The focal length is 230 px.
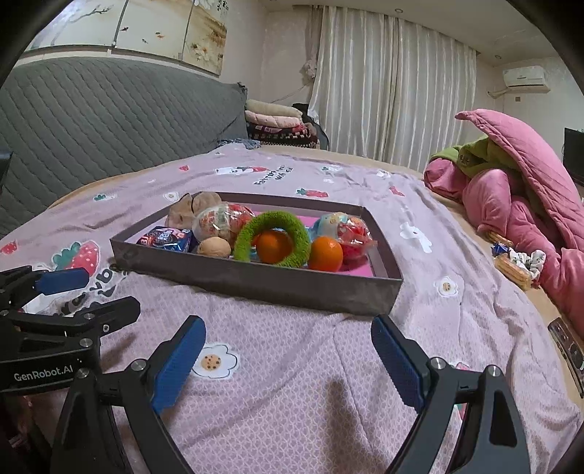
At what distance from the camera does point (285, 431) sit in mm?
96

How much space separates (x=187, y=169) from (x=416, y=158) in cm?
272.0

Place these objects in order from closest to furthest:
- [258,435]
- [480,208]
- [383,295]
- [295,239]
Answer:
[258,435] → [383,295] → [295,239] → [480,208]

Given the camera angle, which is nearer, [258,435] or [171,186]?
[258,435]

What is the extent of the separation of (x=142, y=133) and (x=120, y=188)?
1.498ft

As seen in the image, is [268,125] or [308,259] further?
[268,125]

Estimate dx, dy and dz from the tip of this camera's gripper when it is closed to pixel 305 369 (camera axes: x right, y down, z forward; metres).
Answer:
(0.009, 0.040, 0.007)

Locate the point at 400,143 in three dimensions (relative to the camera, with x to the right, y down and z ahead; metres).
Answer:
(1.359, -1.381, 2.274)

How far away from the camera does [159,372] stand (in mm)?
64

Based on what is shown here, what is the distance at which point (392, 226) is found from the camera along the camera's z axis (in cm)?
37.8

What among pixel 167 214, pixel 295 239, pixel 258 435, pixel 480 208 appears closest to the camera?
pixel 258 435

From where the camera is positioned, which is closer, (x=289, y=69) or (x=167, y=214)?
(x=167, y=214)

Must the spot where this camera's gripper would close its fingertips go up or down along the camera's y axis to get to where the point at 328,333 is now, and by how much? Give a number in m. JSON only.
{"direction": "down", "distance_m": 0.023}

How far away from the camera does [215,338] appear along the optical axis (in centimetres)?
15.1

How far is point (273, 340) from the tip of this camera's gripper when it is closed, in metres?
0.04

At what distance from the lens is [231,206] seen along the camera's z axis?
0.23 metres

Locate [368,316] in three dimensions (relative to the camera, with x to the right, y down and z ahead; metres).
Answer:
(0.068, 0.053, 0.182)

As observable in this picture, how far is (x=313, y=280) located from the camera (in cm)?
17.2

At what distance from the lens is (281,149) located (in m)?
1.43

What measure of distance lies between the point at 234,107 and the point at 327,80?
1425 millimetres

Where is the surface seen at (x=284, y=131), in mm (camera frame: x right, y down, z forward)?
(-45, -1095, 1765)

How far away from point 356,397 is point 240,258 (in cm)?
15.0

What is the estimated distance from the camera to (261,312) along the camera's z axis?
17.6 cm

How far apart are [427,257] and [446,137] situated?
2.95 meters

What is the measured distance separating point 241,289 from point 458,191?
92.0 centimetres

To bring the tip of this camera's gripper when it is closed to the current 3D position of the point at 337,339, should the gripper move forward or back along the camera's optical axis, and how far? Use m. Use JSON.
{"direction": "forward", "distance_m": 0.029}

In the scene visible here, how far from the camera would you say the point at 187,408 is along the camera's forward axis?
0.10 metres
